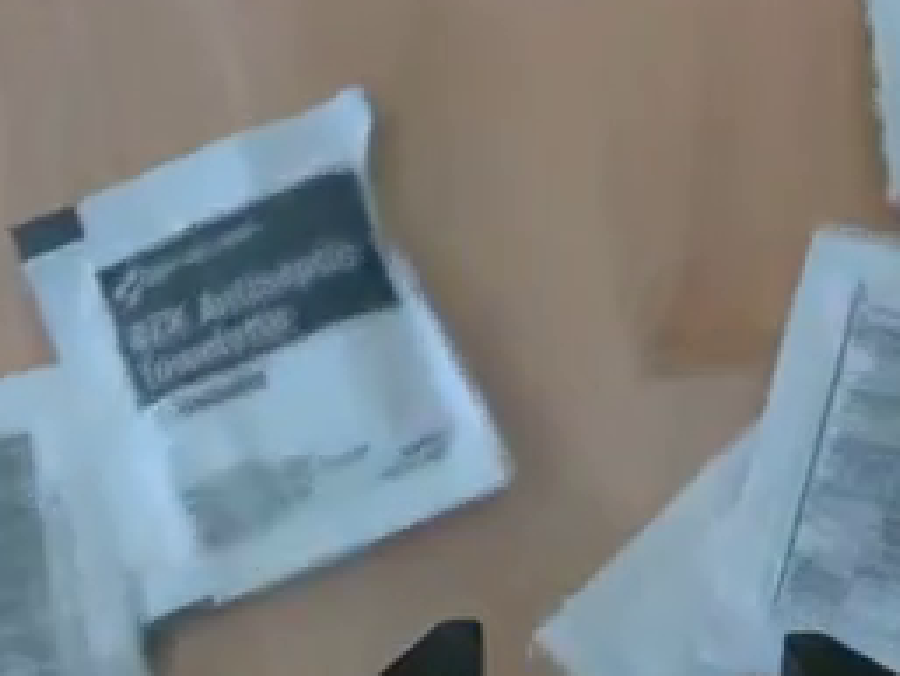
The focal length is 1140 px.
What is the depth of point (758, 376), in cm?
14.2
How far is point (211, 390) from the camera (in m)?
0.144
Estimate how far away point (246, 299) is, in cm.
14.5
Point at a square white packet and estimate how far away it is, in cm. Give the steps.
Pixel: (246, 341)
Edge pixels: (177, 162), (334, 559)
Size in pixels = sqrt((334 - 177)**2 + (559 - 162)**2) = 427 px
Actual size ~ 5.6 cm
Depth = focal length * actual size / size in pixels = 1140 * 5.6 / 427 = 15.0 cm
